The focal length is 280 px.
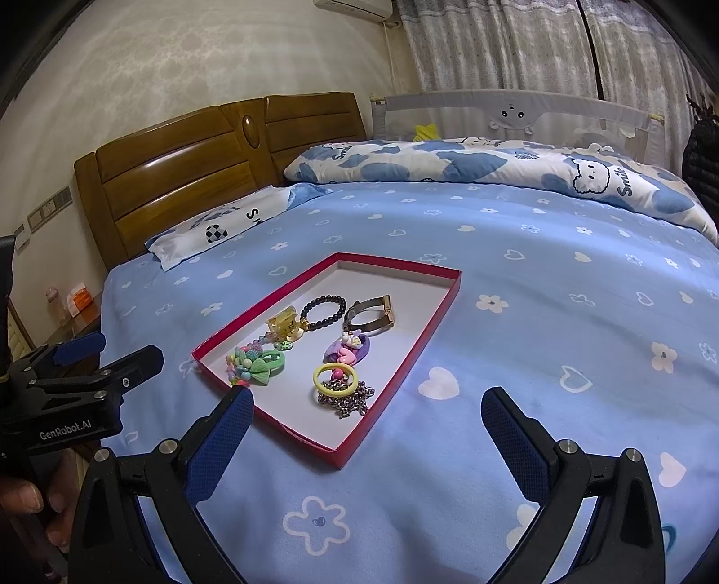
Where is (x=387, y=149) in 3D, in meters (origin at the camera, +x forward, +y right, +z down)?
(1.120, 0.102, -0.731)

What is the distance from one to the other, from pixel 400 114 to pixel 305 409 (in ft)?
6.307

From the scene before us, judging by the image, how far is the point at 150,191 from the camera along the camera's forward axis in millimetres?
821

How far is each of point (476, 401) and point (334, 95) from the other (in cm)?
192.4

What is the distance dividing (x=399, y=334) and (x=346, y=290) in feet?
0.417

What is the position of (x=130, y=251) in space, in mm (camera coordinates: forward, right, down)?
(813, -957, -234)

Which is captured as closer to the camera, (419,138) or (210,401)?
(210,401)

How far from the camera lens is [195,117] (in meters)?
0.864

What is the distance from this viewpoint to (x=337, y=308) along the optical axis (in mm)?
363

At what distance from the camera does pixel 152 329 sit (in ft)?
1.265

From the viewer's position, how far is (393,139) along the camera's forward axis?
65.75 inches

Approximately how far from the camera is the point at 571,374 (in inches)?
8.17

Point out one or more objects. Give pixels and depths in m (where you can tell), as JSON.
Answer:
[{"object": "silver chain", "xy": [336, 382]}, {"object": "red-walled tray", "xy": [414, 346]}, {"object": "yellow clip", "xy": [284, 325], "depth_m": 0.311}, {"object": "metal watch", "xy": [370, 311], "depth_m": 0.349}, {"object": "purple charm", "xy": [347, 349], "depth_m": 0.264}, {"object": "black bead bracelet", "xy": [325, 310]}]

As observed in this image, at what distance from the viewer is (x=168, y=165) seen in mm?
851

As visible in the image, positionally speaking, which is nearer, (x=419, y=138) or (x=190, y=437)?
(x=190, y=437)

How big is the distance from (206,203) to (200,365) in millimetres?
1087

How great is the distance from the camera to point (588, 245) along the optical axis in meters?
0.407

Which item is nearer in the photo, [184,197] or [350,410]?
[350,410]
